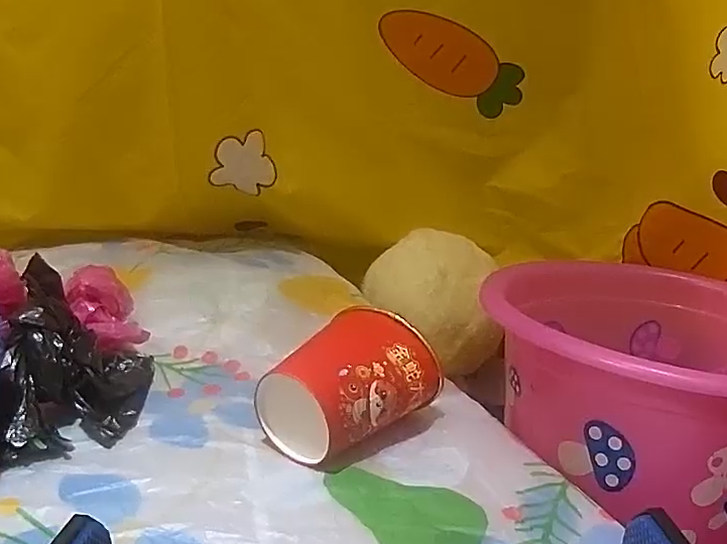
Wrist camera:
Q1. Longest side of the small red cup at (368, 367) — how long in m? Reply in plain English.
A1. Taking its longest dimension, the small red cup at (368, 367) measures about 0.099 meters.

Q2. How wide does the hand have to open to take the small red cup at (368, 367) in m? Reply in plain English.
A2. For the small red cup at (368, 367), the width is 0.061 meters.

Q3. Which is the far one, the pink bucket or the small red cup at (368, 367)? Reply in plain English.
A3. Ranking the pink bucket and the small red cup at (368, 367) by depth, the farther comes out as the small red cup.

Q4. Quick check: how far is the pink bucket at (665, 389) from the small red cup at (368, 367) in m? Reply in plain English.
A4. The vector from the pink bucket at (665, 389) to the small red cup at (368, 367) has a length of 0.147 meters.

